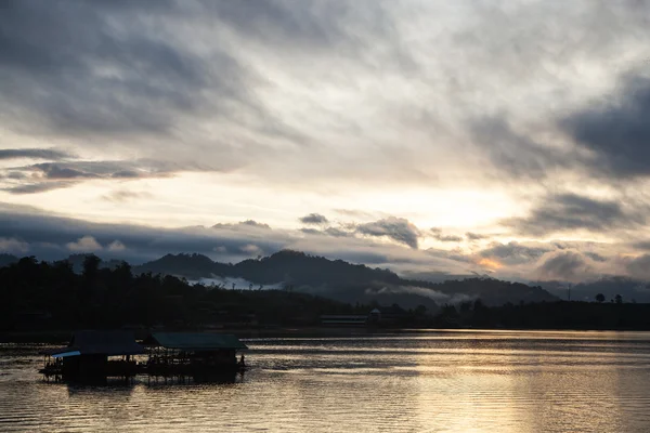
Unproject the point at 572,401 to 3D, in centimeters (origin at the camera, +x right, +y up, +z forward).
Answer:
(2279, -1701, 6475)

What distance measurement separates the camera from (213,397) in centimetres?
6150

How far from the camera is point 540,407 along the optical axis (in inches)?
2371

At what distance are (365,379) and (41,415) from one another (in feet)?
123

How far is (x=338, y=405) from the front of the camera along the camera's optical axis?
191 feet

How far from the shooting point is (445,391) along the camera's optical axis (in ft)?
230

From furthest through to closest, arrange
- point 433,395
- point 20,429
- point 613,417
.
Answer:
point 433,395 → point 613,417 → point 20,429

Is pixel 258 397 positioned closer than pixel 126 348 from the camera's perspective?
Yes

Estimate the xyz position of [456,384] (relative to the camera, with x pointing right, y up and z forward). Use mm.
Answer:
(14271, -18264, 76250)

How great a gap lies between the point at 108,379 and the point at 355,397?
1120 inches

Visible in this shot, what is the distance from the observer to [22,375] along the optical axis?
76.0 meters

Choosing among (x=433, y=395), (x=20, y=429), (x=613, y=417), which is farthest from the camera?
(x=433, y=395)

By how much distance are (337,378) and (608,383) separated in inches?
1198

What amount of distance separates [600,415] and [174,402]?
34.6 meters

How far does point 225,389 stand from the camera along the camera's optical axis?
222 feet

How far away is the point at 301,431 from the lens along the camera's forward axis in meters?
46.9

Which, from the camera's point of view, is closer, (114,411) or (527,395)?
(114,411)

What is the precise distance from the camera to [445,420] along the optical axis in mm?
52219

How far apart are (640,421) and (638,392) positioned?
64.9 feet

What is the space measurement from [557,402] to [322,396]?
838 inches

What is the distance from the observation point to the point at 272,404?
58312 millimetres

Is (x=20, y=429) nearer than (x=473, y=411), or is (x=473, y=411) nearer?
(x=20, y=429)

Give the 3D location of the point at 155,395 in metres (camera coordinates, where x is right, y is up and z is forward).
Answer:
(-15.28, -16.16, 63.38)
